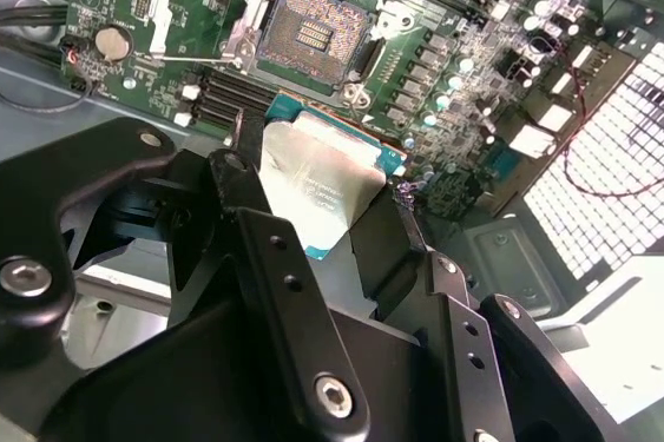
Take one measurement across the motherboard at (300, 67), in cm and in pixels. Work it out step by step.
Physical size ≈ 31.9 cm
Edges: (80, 67), (599, 67)
Apparent size = 599 - 80 = 519 px
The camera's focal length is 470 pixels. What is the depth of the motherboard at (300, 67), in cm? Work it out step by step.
Distance = focal length × physical size / apparent size = 470 × 31.9 / 519 = 28.9 cm
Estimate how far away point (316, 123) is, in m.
0.140
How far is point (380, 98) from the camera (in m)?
0.305
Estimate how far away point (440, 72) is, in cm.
29.4
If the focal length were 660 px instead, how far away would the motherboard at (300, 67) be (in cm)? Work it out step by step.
Distance = focal length × physical size / apparent size = 660 × 31.9 / 519 = 40.6 cm
